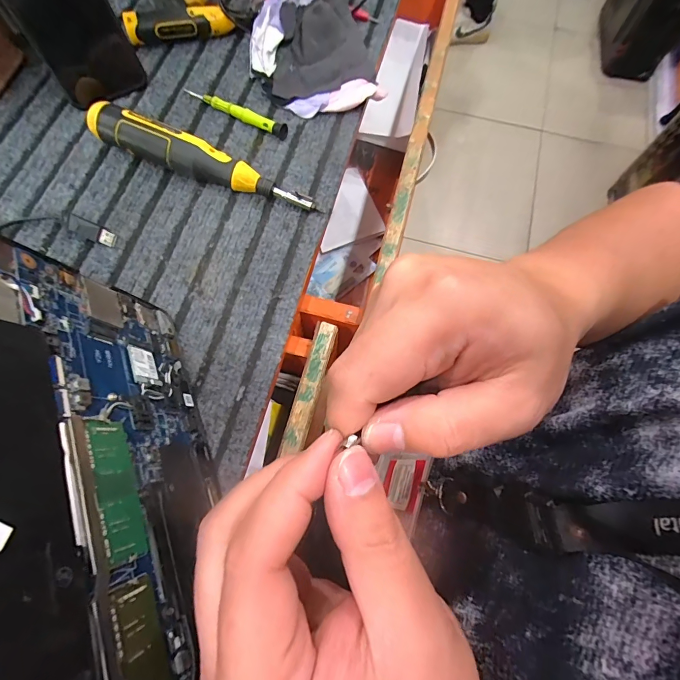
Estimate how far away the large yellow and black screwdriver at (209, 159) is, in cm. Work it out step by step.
Edges: (86, 115), (316, 205)
Actual size across the line of sight: about 22.8 cm
Size in pixels = sqrt((316 - 86)^2 + (205 - 115)^2) = 247 px
Focal length: about 380 px
Distance = focal length * actual size / size in pixels = 380 * 22.8 / 247 = 35.1 cm
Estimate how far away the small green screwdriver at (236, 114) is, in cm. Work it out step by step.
Edges: (186, 89), (287, 135)
Actual size across the line of sight: about 11.5 cm
Size in pixels = sqrt((287 - 186)^2 + (135 - 89)^2) = 111 px
Distance = focal length * actual size / size in pixels = 380 * 11.5 / 111 = 39.4 cm
